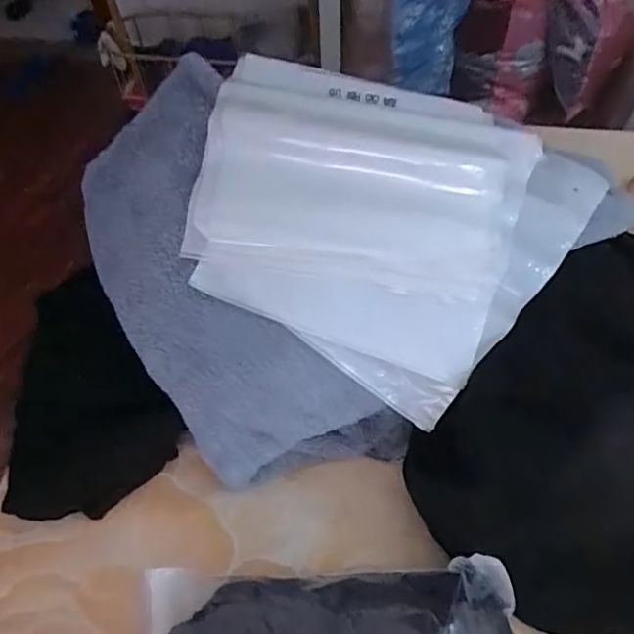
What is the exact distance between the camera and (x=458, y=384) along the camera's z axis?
0.603m

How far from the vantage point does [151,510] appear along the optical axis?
665 millimetres

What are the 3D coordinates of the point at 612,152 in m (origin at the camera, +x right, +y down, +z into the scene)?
(0.487, -0.271, 0.903)

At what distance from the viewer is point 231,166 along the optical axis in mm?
599

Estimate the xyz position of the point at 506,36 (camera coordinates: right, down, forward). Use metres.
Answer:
(0.491, -0.727, 1.422)

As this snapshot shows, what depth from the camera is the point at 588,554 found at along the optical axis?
1.787 ft

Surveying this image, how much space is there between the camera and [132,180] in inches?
28.16

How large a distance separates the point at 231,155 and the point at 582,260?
0.418 metres

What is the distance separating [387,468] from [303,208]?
1.075 feet

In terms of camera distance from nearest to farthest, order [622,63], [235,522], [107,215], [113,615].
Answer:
[113,615]
[235,522]
[107,215]
[622,63]

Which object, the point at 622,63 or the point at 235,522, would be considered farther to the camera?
the point at 622,63

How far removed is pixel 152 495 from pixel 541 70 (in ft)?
4.792

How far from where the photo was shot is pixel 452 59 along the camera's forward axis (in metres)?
1.478

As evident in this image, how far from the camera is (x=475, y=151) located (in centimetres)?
61.2

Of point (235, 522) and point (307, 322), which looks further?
point (235, 522)

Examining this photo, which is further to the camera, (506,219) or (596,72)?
(596,72)

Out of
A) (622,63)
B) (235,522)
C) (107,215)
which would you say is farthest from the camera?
(622,63)

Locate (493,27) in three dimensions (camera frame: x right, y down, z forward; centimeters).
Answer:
(45.4, -74.4, 141.2)

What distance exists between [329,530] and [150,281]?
355mm

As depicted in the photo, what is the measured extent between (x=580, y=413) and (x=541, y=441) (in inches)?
1.97

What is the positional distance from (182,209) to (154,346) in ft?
0.546

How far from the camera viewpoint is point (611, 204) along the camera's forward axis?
0.668 metres

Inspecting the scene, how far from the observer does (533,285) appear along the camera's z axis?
61.4 cm
